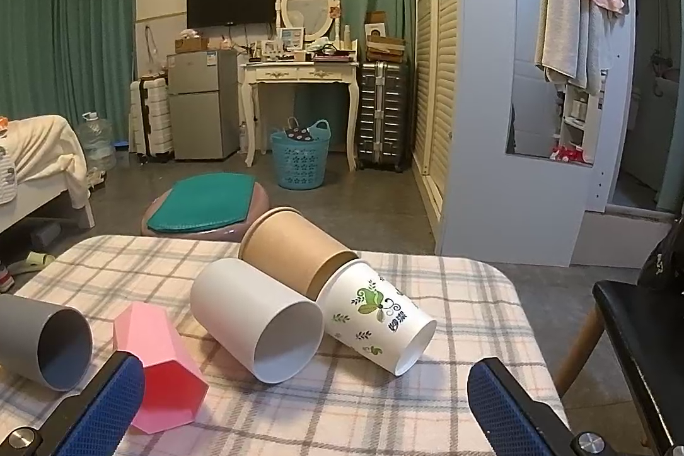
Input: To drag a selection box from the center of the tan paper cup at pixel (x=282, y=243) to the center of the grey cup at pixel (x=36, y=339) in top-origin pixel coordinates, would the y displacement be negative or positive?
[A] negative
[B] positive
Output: [B]
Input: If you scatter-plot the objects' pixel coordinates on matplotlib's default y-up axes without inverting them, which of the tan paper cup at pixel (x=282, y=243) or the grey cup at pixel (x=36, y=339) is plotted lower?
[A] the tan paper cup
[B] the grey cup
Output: [A]
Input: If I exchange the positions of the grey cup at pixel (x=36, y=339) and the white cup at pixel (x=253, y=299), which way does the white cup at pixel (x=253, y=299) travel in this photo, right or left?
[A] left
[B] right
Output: [A]
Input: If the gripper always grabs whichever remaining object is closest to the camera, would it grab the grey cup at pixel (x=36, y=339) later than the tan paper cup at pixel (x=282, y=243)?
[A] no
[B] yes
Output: [A]
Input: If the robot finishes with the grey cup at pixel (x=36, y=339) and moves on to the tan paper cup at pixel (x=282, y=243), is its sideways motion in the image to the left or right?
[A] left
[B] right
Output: [B]
